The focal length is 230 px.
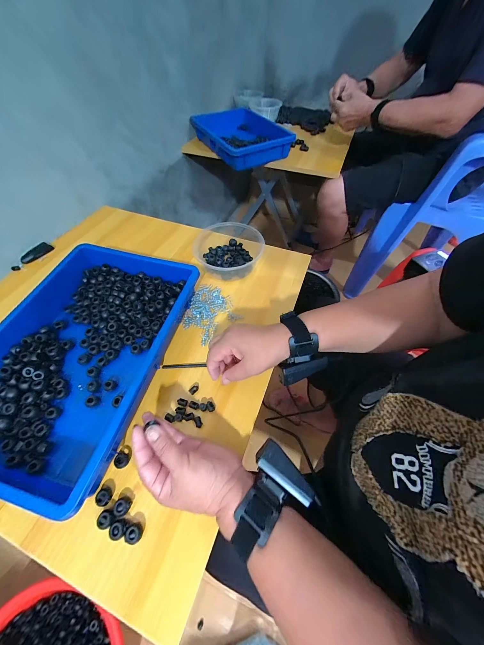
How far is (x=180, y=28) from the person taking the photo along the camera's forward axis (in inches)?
25.03

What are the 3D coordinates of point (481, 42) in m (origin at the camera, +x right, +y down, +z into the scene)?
(0.523, -0.611, 0.502)

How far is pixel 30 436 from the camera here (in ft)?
0.966

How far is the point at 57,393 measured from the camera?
325 mm

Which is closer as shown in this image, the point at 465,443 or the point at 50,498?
the point at 465,443

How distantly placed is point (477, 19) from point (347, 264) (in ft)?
2.225

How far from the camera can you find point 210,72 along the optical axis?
734mm

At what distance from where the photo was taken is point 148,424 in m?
0.258

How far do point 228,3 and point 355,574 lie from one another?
3.586ft

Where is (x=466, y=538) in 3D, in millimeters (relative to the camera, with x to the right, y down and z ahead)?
(133, 128, 136)

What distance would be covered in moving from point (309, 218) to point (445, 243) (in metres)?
0.621

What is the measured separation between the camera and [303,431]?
71.1 centimetres

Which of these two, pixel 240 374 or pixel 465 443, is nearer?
pixel 465 443

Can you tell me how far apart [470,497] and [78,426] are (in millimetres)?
407

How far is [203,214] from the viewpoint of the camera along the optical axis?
1.005 metres

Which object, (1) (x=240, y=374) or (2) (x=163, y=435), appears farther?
(1) (x=240, y=374)

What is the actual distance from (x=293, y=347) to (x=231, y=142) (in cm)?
72.4

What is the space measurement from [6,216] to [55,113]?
0.226 meters

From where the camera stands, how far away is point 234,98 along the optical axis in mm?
823

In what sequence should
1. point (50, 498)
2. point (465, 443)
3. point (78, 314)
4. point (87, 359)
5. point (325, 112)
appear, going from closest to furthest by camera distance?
point (465, 443)
point (50, 498)
point (87, 359)
point (78, 314)
point (325, 112)

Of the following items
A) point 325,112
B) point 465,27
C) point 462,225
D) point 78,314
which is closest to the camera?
point 78,314

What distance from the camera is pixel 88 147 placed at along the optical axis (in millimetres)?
522

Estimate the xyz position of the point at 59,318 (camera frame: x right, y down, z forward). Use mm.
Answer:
(-310, -6, 391)
